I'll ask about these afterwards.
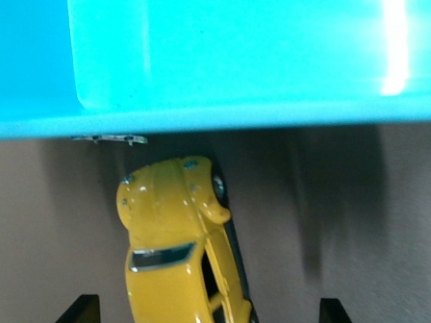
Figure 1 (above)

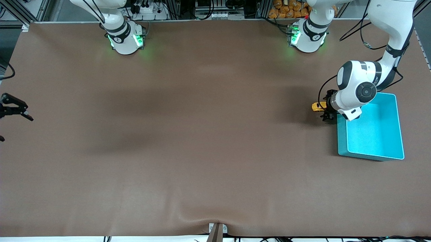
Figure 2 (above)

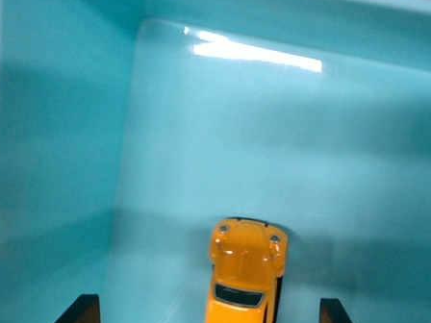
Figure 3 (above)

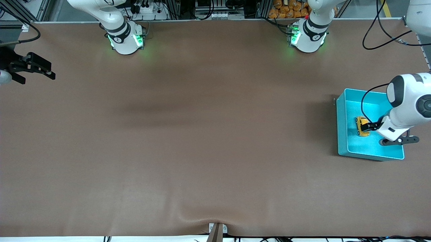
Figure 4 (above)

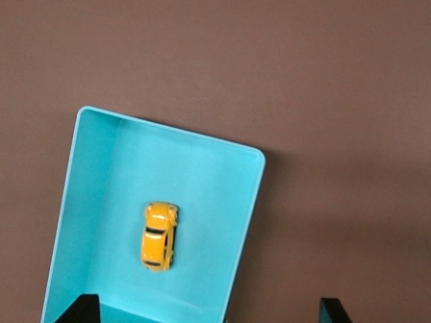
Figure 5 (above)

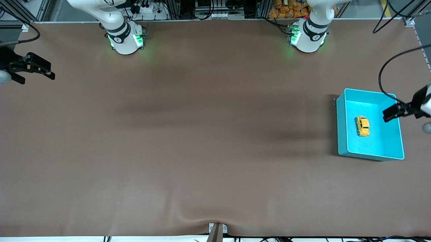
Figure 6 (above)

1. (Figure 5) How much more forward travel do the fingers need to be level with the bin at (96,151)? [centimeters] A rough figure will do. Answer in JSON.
{"answer_cm": 37}
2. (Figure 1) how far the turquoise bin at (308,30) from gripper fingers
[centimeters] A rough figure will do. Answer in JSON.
{"answer_cm": 13}
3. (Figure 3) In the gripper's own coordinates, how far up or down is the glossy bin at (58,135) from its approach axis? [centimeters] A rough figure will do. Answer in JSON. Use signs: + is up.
{"up_cm": 8}
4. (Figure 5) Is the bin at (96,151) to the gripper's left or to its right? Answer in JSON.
{"answer": "left"}
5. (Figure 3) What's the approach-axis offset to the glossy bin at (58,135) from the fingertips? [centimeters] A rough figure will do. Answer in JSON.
{"answer_cm": 3}
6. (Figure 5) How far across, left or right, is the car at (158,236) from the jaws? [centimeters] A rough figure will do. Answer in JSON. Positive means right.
{"right_cm": -10}
